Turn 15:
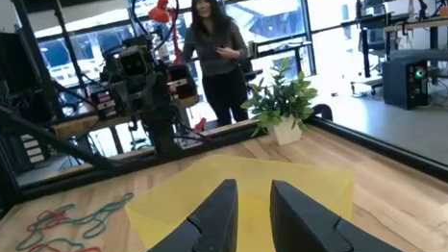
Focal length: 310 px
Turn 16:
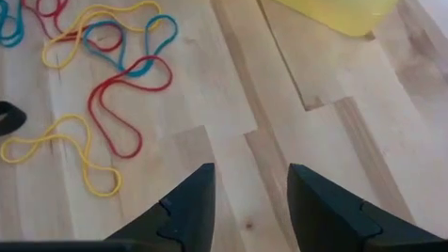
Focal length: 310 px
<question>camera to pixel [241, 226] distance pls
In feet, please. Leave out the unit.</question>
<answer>0.8</answer>
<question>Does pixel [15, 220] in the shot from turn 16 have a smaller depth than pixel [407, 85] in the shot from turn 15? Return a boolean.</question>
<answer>true</answer>
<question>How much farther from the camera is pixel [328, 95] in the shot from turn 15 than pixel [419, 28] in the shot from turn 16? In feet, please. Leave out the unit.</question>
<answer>14.3</answer>
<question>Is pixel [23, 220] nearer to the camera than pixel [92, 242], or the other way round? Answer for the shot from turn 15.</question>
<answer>pixel [92, 242]</answer>
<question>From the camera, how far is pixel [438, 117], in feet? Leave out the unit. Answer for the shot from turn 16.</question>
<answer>0.8</answer>
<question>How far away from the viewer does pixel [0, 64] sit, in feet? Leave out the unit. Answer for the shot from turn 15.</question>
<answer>7.1</answer>
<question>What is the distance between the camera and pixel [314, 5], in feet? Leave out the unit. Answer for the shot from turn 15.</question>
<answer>16.6</answer>
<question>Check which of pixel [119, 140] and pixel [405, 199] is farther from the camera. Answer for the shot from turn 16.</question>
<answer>pixel [119, 140]</answer>
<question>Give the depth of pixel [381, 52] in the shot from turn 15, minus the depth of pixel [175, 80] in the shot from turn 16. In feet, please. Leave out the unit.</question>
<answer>14.5</answer>
